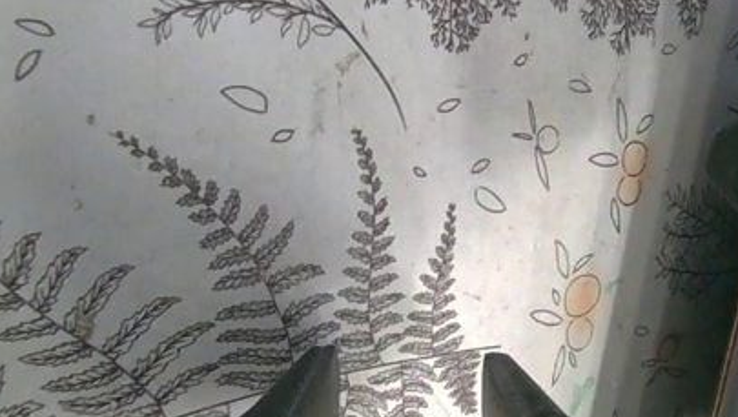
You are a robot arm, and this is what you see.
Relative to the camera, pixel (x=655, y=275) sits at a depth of 0.205 meters.
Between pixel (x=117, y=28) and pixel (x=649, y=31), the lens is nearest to pixel (x=117, y=28).
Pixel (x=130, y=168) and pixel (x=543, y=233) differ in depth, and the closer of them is pixel (x=130, y=168).
